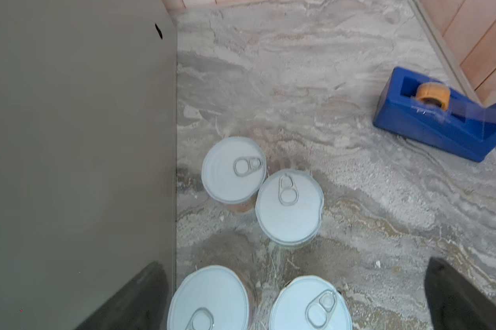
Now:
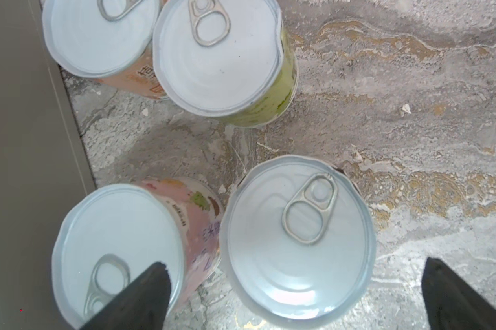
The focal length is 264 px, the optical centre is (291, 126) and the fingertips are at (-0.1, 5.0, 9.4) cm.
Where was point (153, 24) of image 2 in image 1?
[259, 184]
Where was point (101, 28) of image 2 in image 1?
[231, 177]
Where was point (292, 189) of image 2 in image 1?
[313, 294]
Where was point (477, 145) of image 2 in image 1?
[415, 299]
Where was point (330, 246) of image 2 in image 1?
out of view
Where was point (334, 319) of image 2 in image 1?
out of view
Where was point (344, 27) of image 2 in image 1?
[350, 203]
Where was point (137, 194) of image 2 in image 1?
[228, 275]
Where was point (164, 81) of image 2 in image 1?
[258, 216]
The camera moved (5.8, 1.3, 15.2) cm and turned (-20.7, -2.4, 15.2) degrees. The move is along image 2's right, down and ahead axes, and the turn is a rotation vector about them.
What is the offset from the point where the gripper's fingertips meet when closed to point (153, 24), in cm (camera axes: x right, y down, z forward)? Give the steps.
In image 1: (259, 184)
Lens distortion: small
Corrected for the turn = (259, 184) rotated by (20.7, 2.4, -15.2) degrees = (274, 93)
Disparity in x = 274 − 153 = 121 px
Pixels from centre = 274 − 291 = -17 px
Depth = (focal length × move right − pixels from centre × move ahead) ÷ disparity = (264 × 5.8 − (-17) × 15.2) ÷ 121 = (1531.2 − (-258.4)) ÷ 121 = 1789.6 ÷ 121 = 14.8 cm
Right of the camera ≈ -7.7 cm
Down from the camera ≈ -5.4 cm
Offset = (right, down, depth) − fingertips = (-7.7, -5.4, 14.8) − (-0.1, 5.0, 9.4) = (-7.6, -10.4, 5.4) cm
Between the fingers? no
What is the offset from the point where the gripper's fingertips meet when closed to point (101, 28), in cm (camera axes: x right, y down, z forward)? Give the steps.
In image 1: (231, 177)
Lens distortion: small
Corrected for the turn = (231, 177) rotated by (20.7, 2.4, -15.2) degrees = (246, 94)
Disparity in x = 246 − 101 = 145 px
Pixels from centre = 246 − 291 = -45 px
Depth = (focal length × move right − pixels from centre × move ahead) ÷ disparity = (264 × 5.8 − (-45) × 15.2) ÷ 145 = (1531.2 − (-684)) ÷ 145 = 2215.2 ÷ 145 = 15.3 cm
Right of the camera ≈ -11.0 cm
Down from the camera ≈ -5.3 cm
Offset = (right, down, depth) − fingertips = (-11.0, -5.3, 15.3) − (-0.1, 5.0, 9.4) = (-10.9, -10.3, 5.9) cm
Between the fingers? no
